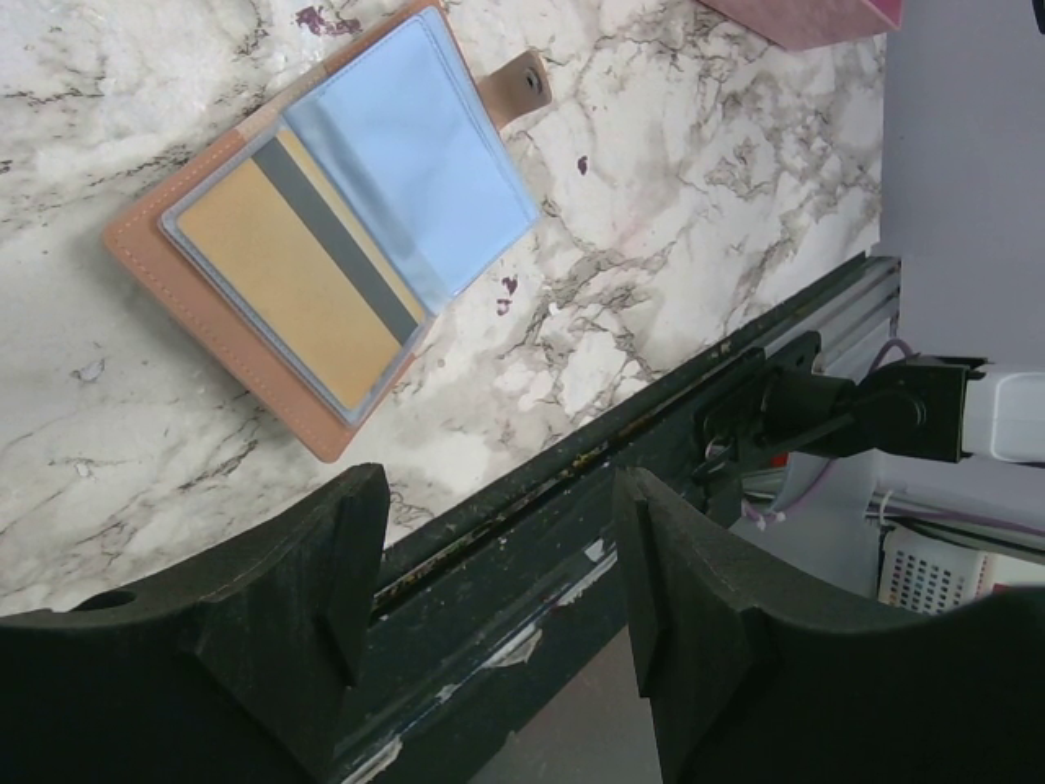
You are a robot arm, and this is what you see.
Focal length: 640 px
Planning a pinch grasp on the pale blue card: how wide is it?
9cm
